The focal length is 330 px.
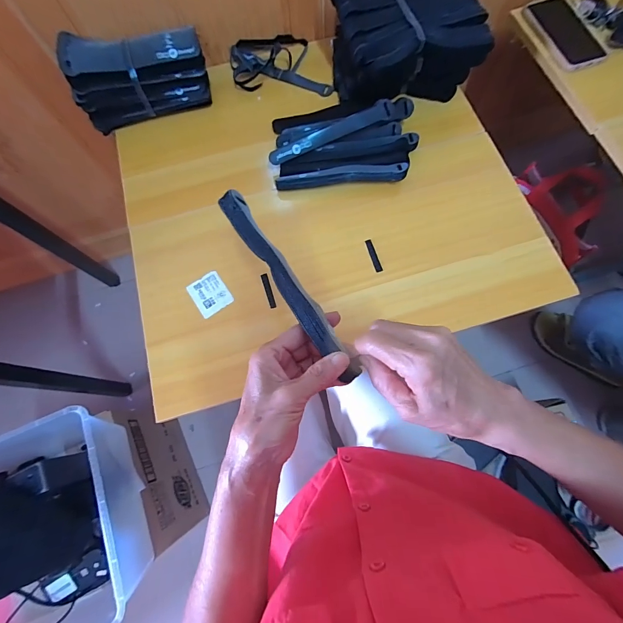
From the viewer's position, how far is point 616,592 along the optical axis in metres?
0.216

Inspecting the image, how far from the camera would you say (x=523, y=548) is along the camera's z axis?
23.1 centimetres

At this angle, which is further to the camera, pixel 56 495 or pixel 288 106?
pixel 288 106

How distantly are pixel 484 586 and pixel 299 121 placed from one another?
0.625 m

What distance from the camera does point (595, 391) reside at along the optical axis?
844 millimetres

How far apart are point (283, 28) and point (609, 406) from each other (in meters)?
1.114

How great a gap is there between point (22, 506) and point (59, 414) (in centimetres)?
12.4

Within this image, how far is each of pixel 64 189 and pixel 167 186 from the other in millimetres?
402

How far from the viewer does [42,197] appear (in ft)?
2.535

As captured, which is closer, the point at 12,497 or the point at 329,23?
the point at 12,497

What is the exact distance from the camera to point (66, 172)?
2.394ft

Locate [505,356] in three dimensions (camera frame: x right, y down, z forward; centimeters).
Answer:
(52.3, 12.0, 88.7)

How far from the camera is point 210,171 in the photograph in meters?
0.586

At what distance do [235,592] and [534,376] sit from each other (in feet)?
2.964

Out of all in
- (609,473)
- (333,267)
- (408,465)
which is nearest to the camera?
(609,473)

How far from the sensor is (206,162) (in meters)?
0.596

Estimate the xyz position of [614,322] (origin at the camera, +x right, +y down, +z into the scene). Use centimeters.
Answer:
(49.7, 1.8, 53.9)

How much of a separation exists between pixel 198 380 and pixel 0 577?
0.367 m

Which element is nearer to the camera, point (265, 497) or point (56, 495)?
point (265, 497)

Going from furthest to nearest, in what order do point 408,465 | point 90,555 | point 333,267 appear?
point 90,555 → point 333,267 → point 408,465

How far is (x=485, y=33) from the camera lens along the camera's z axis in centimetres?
48.2

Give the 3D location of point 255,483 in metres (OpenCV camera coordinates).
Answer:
(-0.042, 0.127, 0.243)

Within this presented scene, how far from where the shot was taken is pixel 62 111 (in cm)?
61.2
